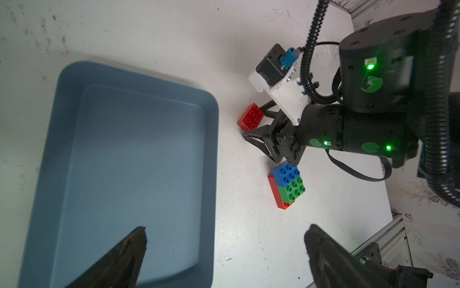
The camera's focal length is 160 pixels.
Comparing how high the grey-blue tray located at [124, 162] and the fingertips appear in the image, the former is higher.
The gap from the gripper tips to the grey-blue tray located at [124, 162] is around 7 inches.
